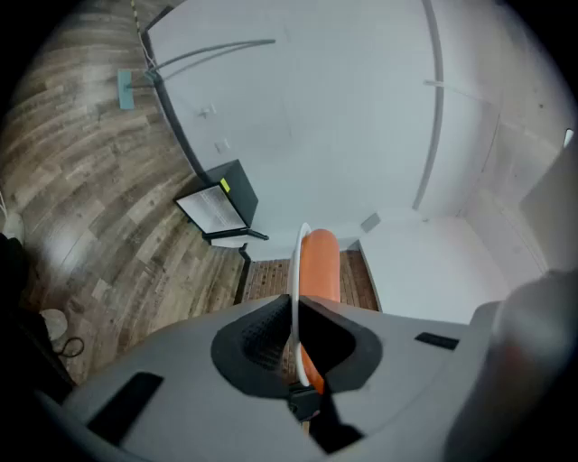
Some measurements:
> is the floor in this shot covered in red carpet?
no, wood-look planks
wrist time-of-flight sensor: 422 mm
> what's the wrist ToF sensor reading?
422 mm
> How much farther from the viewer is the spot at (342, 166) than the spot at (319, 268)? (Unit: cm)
Around 86.2 centimetres, I think.
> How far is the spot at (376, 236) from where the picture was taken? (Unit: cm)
It's roughly 132.4 centimetres from the lens.
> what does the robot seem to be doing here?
It seems to be picking up or moving an orange object and a thin white item held at the fingertips.
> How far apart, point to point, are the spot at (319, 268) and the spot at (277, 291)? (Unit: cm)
136.9 centimetres
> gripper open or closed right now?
It looks closed, or nearly so, with the fingers pinched together.
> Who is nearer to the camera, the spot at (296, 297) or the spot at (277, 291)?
The spot at (296, 297) is nearer the lens.
